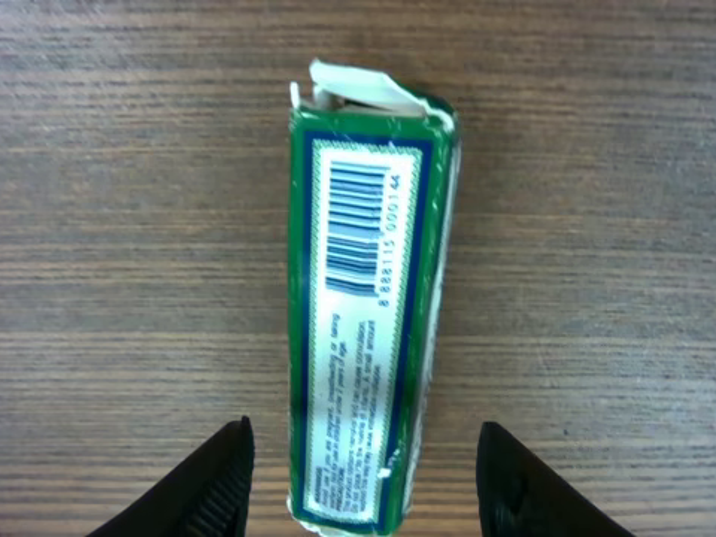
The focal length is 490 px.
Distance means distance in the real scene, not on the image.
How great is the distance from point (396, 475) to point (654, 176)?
0.090 m

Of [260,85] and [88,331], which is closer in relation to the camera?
[260,85]

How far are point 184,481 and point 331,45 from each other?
86 mm

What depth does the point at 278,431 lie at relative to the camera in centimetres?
14.2

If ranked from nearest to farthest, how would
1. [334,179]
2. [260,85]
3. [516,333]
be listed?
[334,179], [260,85], [516,333]

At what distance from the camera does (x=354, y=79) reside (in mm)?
79

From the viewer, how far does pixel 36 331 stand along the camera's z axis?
130 millimetres

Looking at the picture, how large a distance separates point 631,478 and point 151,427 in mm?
146

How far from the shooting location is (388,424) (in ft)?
0.324

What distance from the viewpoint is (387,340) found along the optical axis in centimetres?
9.1

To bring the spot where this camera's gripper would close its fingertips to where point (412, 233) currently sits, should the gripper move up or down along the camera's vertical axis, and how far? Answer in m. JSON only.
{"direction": "up", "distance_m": 0.041}

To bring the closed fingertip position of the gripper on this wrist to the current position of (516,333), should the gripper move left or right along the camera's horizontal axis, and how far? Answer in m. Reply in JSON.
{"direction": "right", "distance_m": 0.041}

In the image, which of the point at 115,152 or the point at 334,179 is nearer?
the point at 334,179

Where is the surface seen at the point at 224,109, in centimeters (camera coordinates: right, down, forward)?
(-3.0, -3.5, 10.7)

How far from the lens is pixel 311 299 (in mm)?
90

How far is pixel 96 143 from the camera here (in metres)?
0.111

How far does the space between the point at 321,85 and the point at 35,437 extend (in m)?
0.137

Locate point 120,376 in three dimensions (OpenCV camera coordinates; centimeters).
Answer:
(-6.6, 3.0, 13.5)

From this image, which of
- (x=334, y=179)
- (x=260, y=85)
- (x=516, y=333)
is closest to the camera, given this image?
(x=334, y=179)

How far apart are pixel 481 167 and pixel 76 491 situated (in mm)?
155

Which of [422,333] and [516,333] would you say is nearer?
[422,333]

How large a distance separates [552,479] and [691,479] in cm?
11.3

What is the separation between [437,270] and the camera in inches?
3.45

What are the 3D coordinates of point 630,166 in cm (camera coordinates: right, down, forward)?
(6.3, -2.4, 11.0)

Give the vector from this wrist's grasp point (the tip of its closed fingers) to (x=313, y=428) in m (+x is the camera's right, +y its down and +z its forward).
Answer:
(-0.010, -0.001, 0.006)

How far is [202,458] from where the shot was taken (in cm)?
7.5

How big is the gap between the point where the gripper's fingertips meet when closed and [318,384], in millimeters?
15
